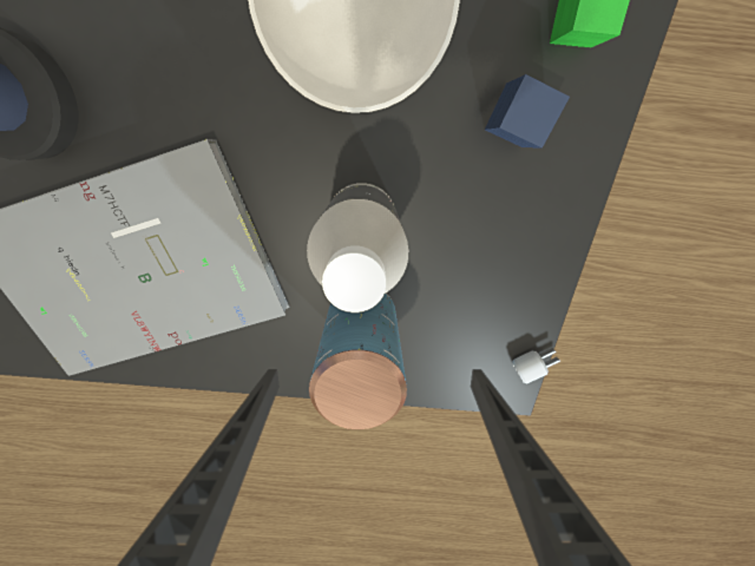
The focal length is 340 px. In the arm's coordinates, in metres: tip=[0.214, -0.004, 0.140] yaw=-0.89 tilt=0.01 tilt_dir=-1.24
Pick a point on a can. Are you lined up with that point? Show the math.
Can: pixel (359, 367)
Going straight down, the gripper lands at: (373, 297)
Offset right in the picture ≈ -0.009 m
Offset up in the picture ≈ -0.064 m
Picture right, in the arm's axes = (cos(yaw), sin(yaw)) = (cos(-0.89), sin(-0.89)) = (0.629, -0.777)
Picture up, in the arm's axes = (-sin(yaw), cos(yaw)) = (0.777, 0.629)
Move = offset right · picture right + offset up · picture up = -0.009 · (0.629, -0.777) + (-0.064) · (0.777, 0.629) = (-0.055, -0.033) m
New position = tip + move = (0.214, -0.004) + (-0.055, -0.033) = (0.159, -0.037) m
Distance to move = √((-0.055)² + (-0.033)²) = 0.064 m
Lined up (within 0.02 m)? 0.064 ≥ 0.02, so no
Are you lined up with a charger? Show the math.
Charger: pixel (533, 364)
Going straight down, the gripper lands at: (373, 297)
Offset right in the picture ≈ 0.161 m
Offset up in the picture ≈ -0.135 m
Picture right, in the arm's axes = (cos(yaw), sin(yaw)) = (cos(-0.89), sin(-0.89)) = (0.629, -0.777)
Picture up, in the arm's axes = (-sin(yaw), cos(yaw)) = (0.777, 0.629)
Move = offset right · picture right + offset up · picture up = 0.161 · (0.629, -0.777) + (-0.135) · (0.777, 0.629) = (-0.004, -0.210) m
New position = tip + move = (0.214, -0.004) + (-0.004, -0.210) = (0.210, -0.214) m
Distance to move = √((-0.004)² + (-0.210)²) = 0.210 m
Lined up (within 0.02 m)? 0.210 ≥ 0.02, so no
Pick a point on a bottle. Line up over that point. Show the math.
Bottle: pixel (354, 264)
Going straight down, the gripper lands at: (373, 297)
Offset right in the picture ≈ -0.009 m
Offset up in the picture ≈ 0.018 m
Picture right, in the arm's axes = (cos(yaw), sin(yaw)) = (cos(-0.89), sin(-0.89)) = (0.629, -0.777)
Picture up, in the arm's axes = (-sin(yaw), cos(yaw)) = (0.777, 0.629)
Move = offset right · picture right + offset up · picture up = -0.009 · (0.629, -0.777) + 0.018 · (0.777, 0.629) = (0.008, 0.018) m
New position = tip + move = (0.214, -0.004) + (0.008, 0.018) = (0.222, 0.014) m
Distance to move = √(0.008² + 0.018²) = 0.01970 m
Already lined up (within 0.02 m)? 0.01970 < 0.02, so yes
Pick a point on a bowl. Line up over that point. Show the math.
Bowl: pixel (355, 46)
Going straight down, the gripper lands at: (373, 297)
Offset right in the picture ≈ -0.012 m
Offset up in the picture ≈ 0.136 m
Picture right, in the arm's axes = (cos(yaw), sin(yaw)) = (cos(-0.89), sin(-0.89)) = (0.629, -0.777)
Picture up, in the arm's axes = (-sin(yaw), cos(yaw)) = (0.777, 0.629)
Move = offset right · picture right + offset up · picture up = -0.012 · (0.629, -0.777) + 0.136 · (0.777, 0.629) = (0.098, 0.095) m
New position = tip + move = (0.214, -0.004) + (0.098, 0.095) = (0.312, 0.091) m
Distance to move = √(0.098² + 0.095²) = 0.136 m
Already lined up (within 0.02 m)? 0.136 ≥ 0.02, so no
